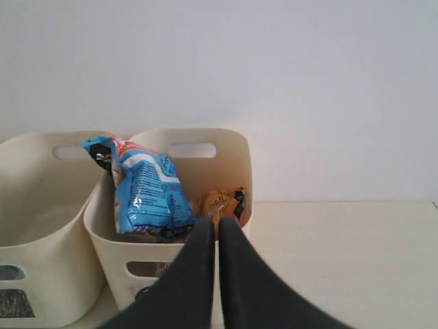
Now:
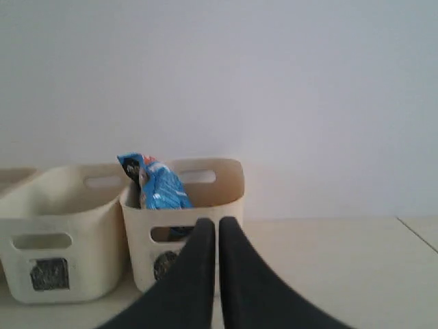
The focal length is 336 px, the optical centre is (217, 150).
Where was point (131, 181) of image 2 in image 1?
[104, 172]
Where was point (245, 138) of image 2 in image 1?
[254, 104]
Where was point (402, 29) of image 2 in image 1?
out of view
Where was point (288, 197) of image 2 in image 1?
[304, 173]
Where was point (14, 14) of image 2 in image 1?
out of view
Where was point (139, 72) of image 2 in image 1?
[108, 14]
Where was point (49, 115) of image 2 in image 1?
out of view
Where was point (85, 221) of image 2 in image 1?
[38, 252]
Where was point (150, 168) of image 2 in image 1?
[125, 162]
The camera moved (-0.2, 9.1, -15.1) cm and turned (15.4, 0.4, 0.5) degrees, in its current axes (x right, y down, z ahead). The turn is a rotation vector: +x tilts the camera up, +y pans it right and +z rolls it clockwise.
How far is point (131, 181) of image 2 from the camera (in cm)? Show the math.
Match in image 1: (104, 172)
Lens distortion: small
With the camera's turn undone = (104, 172) rotated by (-15.4, -0.4, -0.5) degrees = (95, 268)
Shift in y = 268 - 181 = 87 px
Pixels from centre = 268 - 150 = 118 px
Depth = (focal length × move down - pixels from centre × move ahead) / shift = (336 × 9.1 - 118 × (-15.1)) / 87 = (3057.6 - (-1781.8)) / 87 = 4839.4 / 87 = 55.6 cm
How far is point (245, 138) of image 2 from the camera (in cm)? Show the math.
Match in image 1: (254, 104)
Lens distortion: small
With the camera's turn undone = (254, 104) rotated by (-15.4, -0.4, -0.5) degrees = (252, 195)
Shift in y = 195 - 138 = 57 px
Pixels from centre = 195 - 150 = 45 px
Depth = (focal length × move down - pixels from centre × move ahead) / shift = (336 × 9.1 - 45 × (-15.1)) / 57 = (3057.6 - (-679.5)) / 57 = 3737.1 / 57 = 65.6 cm
